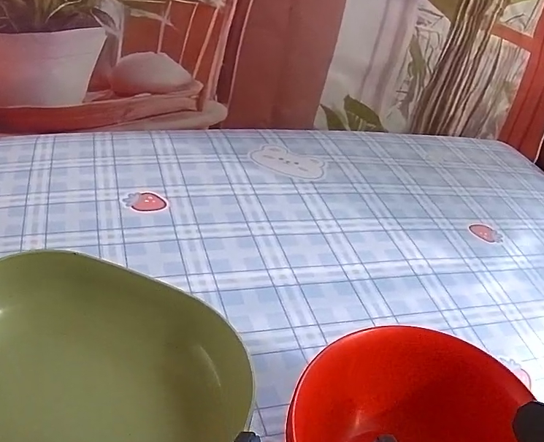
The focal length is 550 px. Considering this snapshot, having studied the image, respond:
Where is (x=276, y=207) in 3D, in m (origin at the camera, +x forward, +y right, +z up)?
(0.411, 0.003, 0.010)

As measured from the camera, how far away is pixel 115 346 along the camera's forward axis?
246 millimetres

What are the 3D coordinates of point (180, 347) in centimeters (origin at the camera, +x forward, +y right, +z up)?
(24.3, -4.2, -5.7)

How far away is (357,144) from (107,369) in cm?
36.8

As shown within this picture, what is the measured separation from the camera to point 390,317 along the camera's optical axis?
0.33m

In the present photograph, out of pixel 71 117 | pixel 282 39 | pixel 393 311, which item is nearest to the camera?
pixel 393 311

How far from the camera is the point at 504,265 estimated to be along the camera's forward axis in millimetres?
405

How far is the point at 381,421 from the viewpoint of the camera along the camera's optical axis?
0.768 feet

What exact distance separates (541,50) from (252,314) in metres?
0.62

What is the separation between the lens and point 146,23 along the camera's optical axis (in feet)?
1.76

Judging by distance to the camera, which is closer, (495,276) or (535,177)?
(495,276)

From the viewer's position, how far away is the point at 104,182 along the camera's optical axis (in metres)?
0.40

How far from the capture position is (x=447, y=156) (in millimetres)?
555

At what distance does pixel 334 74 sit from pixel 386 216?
0.28 meters

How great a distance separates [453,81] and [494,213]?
0.29 m

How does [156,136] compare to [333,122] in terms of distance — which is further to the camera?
[333,122]

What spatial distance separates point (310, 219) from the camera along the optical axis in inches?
15.93

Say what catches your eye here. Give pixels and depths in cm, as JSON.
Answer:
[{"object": "green plate", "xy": [60, 385], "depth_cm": 22.5}, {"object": "red bowls", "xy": [418, 414], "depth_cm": 23.4}]
